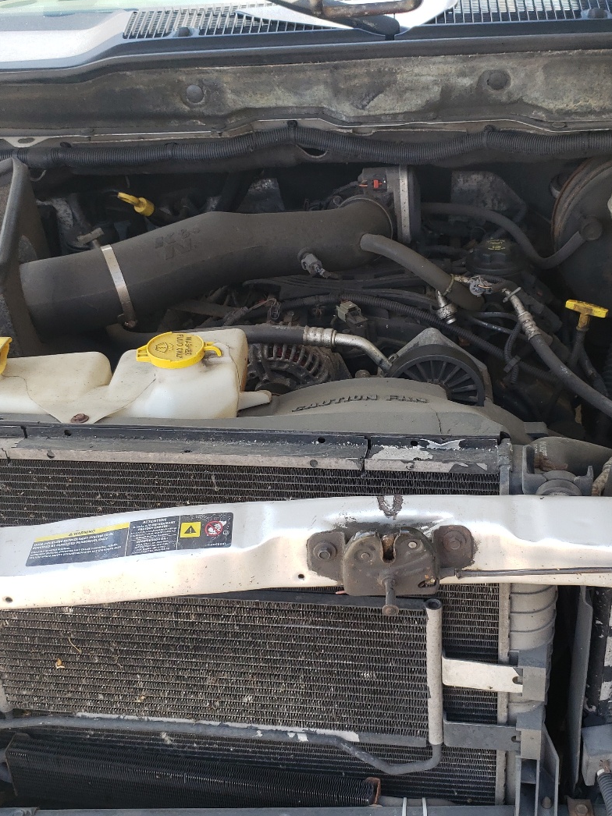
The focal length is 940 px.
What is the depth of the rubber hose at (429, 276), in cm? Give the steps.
Opposite edges: (363, 235), (481, 305)
Actual span ≈ 17.9 cm
Span in the image = √((481 - 363)² + (305 - 235)²) = 137 px
Depth = focal length · actual span / span in the image = 940 · 17.9 / 137 = 122.8 cm
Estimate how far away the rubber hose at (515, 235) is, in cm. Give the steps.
Opposite edges: (421, 206), (579, 247)
Actual span ≈ 25.1 cm
Span in the image = √((579 - 421)² + (247 - 206)²) = 163 px
Depth = focal length · actual span / span in the image = 940 · 25.1 / 163 = 144.7 cm
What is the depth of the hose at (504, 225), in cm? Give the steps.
Opposite edges: (421, 208), (577, 249)
Actual span ≈ 24.8 cm
Span in the image = √((577 - 421)² + (249 - 208)²) = 161 px
Depth = focal length · actual span / span in the image = 940 · 24.8 / 161 = 144.8 cm
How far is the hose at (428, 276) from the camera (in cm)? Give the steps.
Opposite edges: (363, 235), (481, 305)
Actual span ≈ 17.8 cm
Span in the image = √((481 - 363)² + (305 - 235)²) = 137 px
Depth = focal length · actual span / span in the image = 940 · 17.8 / 137 = 122.1 cm
